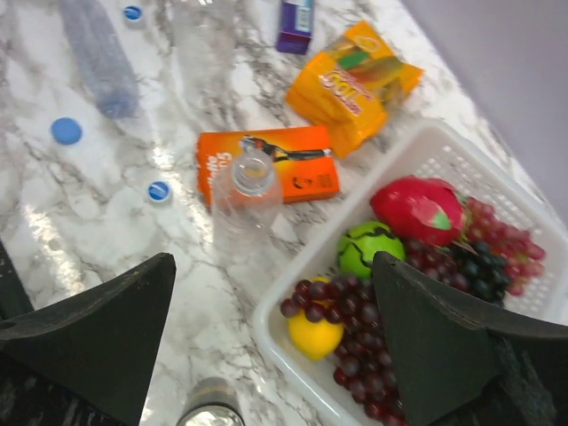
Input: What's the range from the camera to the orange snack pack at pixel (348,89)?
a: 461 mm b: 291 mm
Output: a
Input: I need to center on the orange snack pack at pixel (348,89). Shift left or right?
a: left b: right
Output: b
